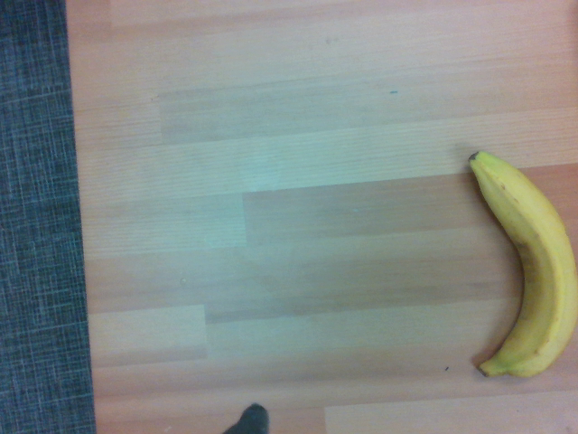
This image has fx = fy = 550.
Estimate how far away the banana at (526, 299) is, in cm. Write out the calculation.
Real size ≈ 14.4 cm
Endpoints: (521, 173), (530, 375)
Size in the image = √((530 - 521)² + (375 - 173)²) = 202 px
Distance from the camera = focal length · real size / size in the image = 550 · 14.4 / 202 = 39.2 cm
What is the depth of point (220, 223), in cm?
43.0
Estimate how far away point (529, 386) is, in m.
0.415
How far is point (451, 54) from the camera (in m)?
0.426
